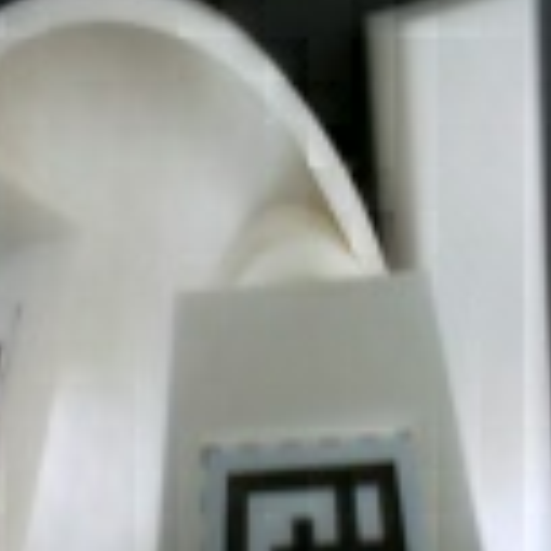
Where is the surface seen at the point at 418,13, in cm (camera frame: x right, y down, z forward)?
(2.3, -2.3, 13.7)

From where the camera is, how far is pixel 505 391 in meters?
0.140

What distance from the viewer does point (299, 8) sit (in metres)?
0.160

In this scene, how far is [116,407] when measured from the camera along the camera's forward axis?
0.423ft

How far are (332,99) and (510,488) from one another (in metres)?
0.052

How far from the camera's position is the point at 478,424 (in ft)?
0.459

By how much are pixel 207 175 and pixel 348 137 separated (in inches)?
1.80

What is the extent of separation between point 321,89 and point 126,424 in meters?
0.056

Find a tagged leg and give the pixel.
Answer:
(321,548)

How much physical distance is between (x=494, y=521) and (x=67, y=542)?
7.0 cm

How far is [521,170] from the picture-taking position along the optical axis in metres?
0.135

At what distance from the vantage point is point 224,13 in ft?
0.520

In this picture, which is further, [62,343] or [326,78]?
[326,78]

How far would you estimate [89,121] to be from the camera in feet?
0.418

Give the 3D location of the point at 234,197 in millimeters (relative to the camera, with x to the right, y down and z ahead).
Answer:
(-6, -6, 125)

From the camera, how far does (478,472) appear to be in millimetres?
141
